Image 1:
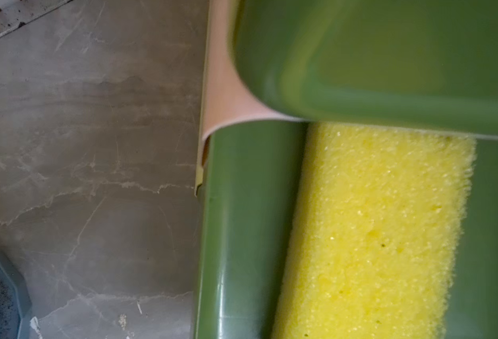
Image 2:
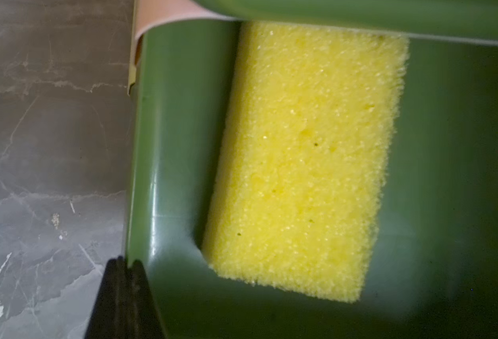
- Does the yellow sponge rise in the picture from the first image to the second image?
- Yes.
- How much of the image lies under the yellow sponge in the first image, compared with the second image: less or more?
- Less.
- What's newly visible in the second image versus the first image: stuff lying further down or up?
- Down.
